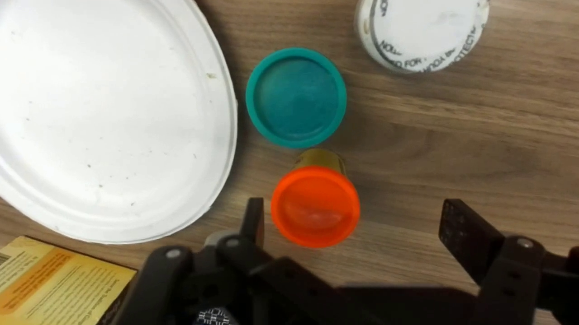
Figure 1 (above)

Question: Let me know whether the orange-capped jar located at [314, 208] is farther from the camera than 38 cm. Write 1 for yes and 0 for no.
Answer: 0

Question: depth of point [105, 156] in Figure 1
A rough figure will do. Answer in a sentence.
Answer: Along the camera's viewing axis, point [105, 156] in Figure 1 is 25 cm out.

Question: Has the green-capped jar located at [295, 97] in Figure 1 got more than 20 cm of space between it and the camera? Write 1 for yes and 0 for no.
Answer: 0

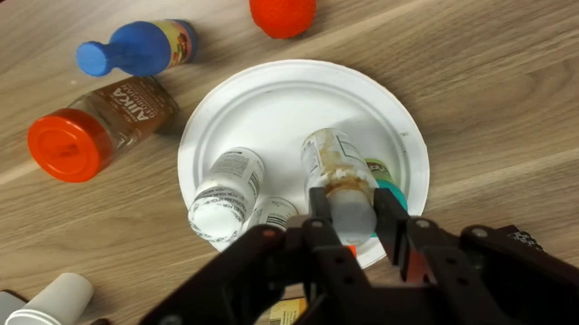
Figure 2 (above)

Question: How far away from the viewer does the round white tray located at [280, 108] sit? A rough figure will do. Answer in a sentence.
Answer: From the lens, the round white tray located at [280, 108] is about 28 cm away.

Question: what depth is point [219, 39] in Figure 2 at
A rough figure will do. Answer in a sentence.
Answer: The distance from the camera to point [219, 39] in Figure 2 comes out to 26 cm.

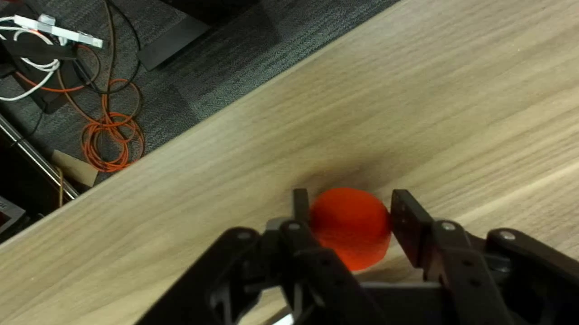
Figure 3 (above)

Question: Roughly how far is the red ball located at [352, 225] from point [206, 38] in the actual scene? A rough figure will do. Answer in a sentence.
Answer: Between the red ball located at [352, 225] and point [206, 38], the distance is 117 cm.

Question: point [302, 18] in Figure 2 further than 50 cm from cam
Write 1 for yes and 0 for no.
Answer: 0

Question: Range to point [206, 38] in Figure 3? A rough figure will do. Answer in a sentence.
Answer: Seen from the camera, point [206, 38] in Figure 3 lies at a depth of 118 cm.

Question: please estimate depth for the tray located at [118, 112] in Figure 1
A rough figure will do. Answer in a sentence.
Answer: The tray located at [118, 112] in Figure 1 is at a depth of 24 cm.

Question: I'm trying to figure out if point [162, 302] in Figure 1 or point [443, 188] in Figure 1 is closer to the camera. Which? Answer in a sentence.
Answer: From the camera's viewpoint, the closer of point [162, 302] in Figure 1 and point [443, 188] in Figure 1 is point [162, 302] in Figure 1.

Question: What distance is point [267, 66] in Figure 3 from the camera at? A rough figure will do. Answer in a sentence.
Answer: Along the camera's viewing axis, point [267, 66] in Figure 3 is 121 cm out.

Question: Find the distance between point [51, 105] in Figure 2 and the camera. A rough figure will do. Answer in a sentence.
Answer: Along the camera's viewing axis, point [51, 105] in Figure 2 is 30 cm out.

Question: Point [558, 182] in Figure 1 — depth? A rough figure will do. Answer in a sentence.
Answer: The distance from the camera to point [558, 182] in Figure 1 comes out to 22 cm.

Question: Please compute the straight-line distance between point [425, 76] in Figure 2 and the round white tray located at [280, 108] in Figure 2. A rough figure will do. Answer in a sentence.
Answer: A string stretched from point [425, 76] in Figure 2 to the round white tray located at [280, 108] in Figure 2 would measure 12 cm.

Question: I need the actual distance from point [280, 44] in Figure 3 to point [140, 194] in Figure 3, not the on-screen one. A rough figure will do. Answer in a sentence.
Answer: The segment joining point [280, 44] in Figure 3 and point [140, 194] in Figure 3 has a length of 109 cm.

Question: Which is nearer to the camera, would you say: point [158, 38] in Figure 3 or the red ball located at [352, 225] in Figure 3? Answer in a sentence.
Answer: Of point [158, 38] in Figure 3 and the red ball located at [352, 225] in Figure 3, the lower depth value goes to the red ball located at [352, 225] in Figure 3.

